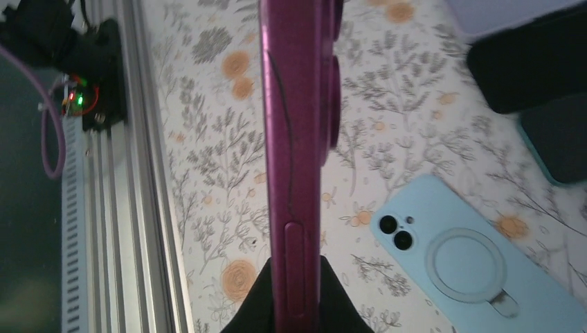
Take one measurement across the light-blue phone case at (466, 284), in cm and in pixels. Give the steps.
Actual size ≈ 7.6 cm
Edges: (443, 312), (506, 239)
Size in the image = √((506 - 443)² + (312 - 239)²) = 96 px
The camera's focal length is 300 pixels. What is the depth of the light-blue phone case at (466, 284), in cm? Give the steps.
Distance = focal length · actual size / size in the image = 300 · 7.6 / 96 = 23.8 cm
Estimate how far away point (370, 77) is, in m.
0.319
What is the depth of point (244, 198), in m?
0.324
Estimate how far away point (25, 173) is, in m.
0.442
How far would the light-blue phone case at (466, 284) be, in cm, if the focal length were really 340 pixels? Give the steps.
Distance = focal length · actual size / size in the image = 340 · 7.6 / 96 = 26.9 cm
